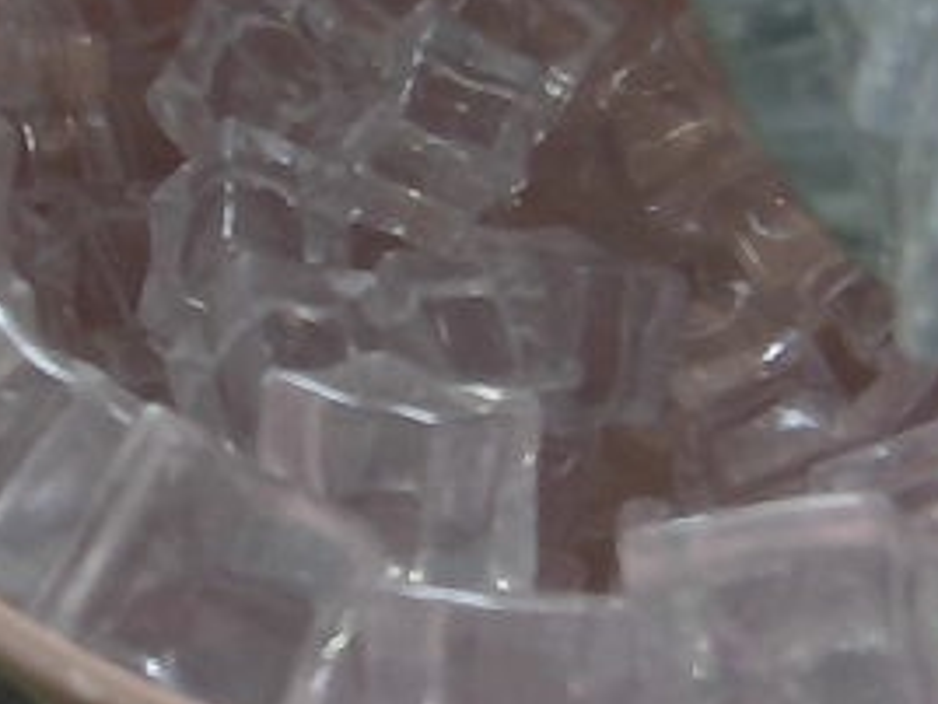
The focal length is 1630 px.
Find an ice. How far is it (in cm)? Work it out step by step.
Pixel: (215, 579)
Edge pixels: (96, 515), (342, 635)
Span in pixels = sqrt((342 - 96)^2 + (635 - 515)^2) = 274 px
Actual span: about 2.3 cm
Distance from the camera = focal length * actual span / span in pixels = 1630 * 2.3 / 274 = 13.7 cm
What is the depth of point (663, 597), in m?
0.13
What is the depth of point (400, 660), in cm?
13.3
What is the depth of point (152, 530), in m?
0.14
